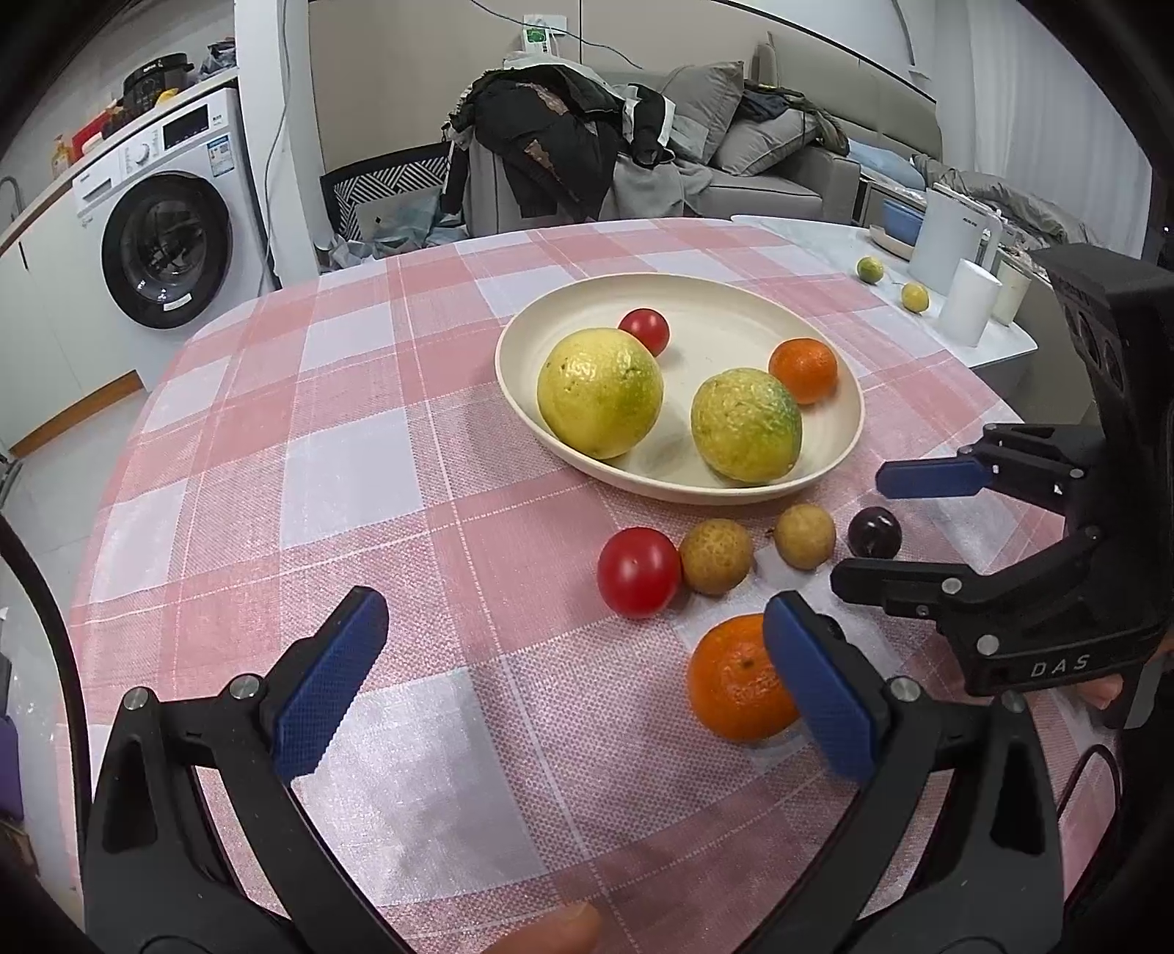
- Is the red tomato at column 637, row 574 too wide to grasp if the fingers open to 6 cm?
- No
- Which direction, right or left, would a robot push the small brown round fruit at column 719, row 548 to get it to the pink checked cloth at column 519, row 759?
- Left
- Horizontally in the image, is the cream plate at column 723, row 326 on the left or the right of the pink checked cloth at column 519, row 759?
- Right
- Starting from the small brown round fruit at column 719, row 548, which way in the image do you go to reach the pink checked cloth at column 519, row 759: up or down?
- Down
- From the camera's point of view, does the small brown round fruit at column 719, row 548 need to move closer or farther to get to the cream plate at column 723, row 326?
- Farther
